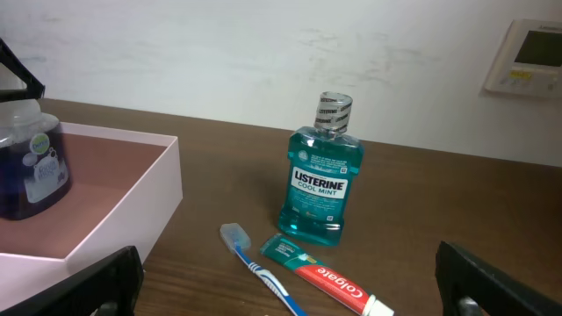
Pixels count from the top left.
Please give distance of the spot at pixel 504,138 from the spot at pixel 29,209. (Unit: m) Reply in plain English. Looks like 0.809 metres.
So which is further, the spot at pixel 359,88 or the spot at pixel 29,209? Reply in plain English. The spot at pixel 359,88 lies farther out.
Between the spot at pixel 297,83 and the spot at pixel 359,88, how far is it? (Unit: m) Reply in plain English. 0.126 metres
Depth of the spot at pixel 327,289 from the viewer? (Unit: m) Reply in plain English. The spot at pixel 327,289 sits about 0.272 metres away.
